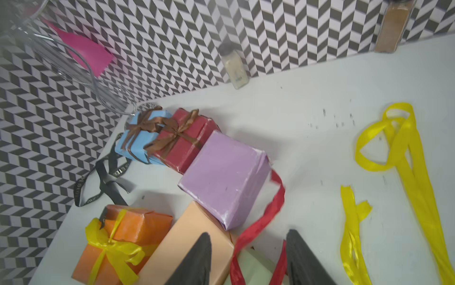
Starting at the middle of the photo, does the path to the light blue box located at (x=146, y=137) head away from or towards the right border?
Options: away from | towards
away from
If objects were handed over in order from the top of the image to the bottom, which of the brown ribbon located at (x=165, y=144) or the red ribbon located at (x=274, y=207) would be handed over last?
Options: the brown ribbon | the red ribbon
the red ribbon
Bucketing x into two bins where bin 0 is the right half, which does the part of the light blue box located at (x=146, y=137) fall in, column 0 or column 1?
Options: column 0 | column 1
column 1
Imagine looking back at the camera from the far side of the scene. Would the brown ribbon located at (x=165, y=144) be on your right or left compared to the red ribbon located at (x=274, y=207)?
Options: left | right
right
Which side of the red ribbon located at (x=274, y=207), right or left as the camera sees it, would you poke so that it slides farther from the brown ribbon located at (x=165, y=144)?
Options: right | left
left
